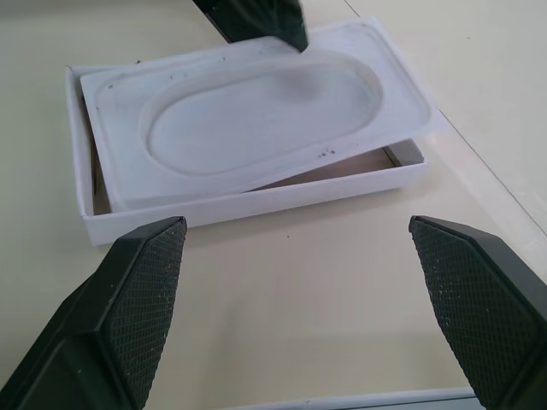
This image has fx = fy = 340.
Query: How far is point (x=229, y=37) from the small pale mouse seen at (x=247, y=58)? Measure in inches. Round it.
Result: This photo doesn't show any small pale mouse.
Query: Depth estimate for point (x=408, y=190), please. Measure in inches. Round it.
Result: The depth is 8 in.
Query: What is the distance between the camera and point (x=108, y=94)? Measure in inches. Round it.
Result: About 7 in.
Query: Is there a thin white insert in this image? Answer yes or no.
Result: Yes
